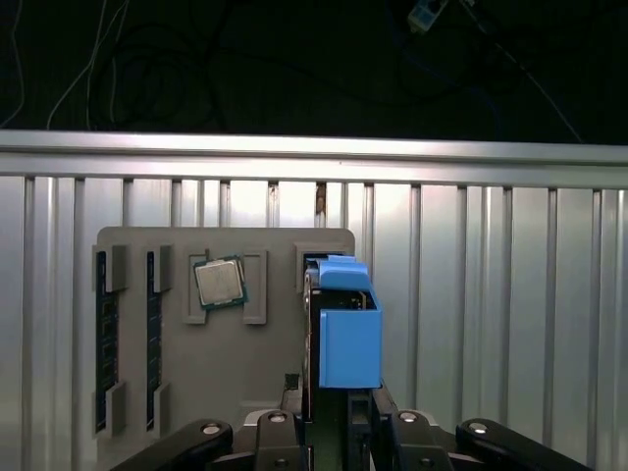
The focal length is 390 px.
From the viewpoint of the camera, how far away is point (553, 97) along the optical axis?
1176 millimetres

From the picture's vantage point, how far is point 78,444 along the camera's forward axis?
0.318 m

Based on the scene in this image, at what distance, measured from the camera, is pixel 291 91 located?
3.755 feet

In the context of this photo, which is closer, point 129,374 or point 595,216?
point 129,374

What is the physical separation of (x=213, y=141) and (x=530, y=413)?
35.6 cm

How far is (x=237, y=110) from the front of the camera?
3.743 feet

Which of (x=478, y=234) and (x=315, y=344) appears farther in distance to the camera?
(x=478, y=234)

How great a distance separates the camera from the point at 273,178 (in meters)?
0.324

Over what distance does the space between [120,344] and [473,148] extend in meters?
0.333

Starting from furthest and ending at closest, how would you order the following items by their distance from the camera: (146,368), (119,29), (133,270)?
(119,29) > (133,270) > (146,368)

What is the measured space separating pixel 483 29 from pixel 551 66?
0.240m

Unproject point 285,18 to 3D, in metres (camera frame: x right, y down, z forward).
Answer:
(-0.086, -0.659, 1.139)

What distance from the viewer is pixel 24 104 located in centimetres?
113.2

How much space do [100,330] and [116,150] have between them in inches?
5.69

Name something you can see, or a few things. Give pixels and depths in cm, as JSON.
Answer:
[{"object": "disk", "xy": [348, 329], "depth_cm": 12.1}, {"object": "grey fixture tray", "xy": [264, 377], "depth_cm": 31.4}, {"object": "processor chip", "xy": [218, 283], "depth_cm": 30.1}]

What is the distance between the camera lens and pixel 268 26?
1.139 metres

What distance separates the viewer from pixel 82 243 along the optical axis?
0.318 meters

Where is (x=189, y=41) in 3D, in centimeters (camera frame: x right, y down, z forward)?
(-36.6, -58.8, 113.6)
